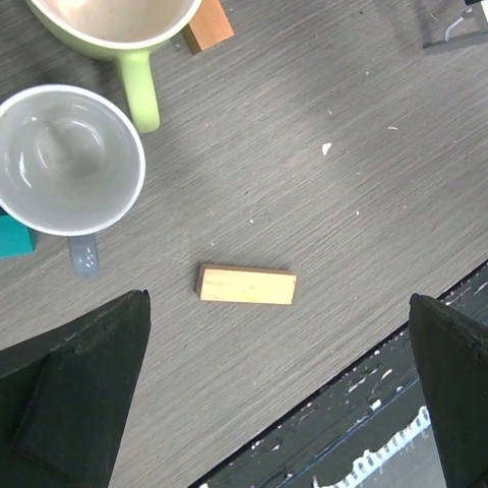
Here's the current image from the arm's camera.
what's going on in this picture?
a gripper's dark fingers are over a grey wood-grain surface with a green mug, a grey mug, a couple of wooden blocks and part of a teal object.
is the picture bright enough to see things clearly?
yes, it's brightly and fairly evenly lit, with most things easy to make out.
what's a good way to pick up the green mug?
grip it by the handle and keep it upright
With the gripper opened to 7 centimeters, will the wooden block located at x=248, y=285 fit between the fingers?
Yes
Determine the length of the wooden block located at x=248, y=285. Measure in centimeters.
Based on the photo, the length of the wooden block located at x=248, y=285 is estimated at 7.7 centimeters.
